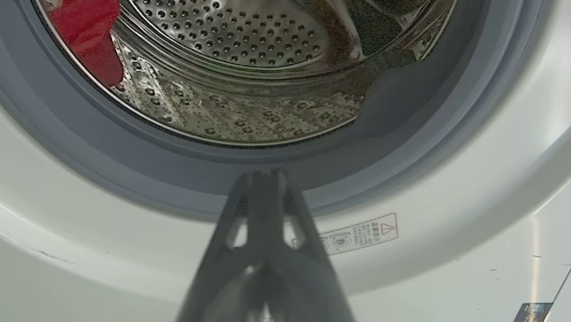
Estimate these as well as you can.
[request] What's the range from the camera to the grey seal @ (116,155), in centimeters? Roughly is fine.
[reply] 36 cm
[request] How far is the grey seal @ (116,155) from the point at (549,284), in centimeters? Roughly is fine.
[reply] 34 cm
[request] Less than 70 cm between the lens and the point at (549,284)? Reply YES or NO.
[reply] YES
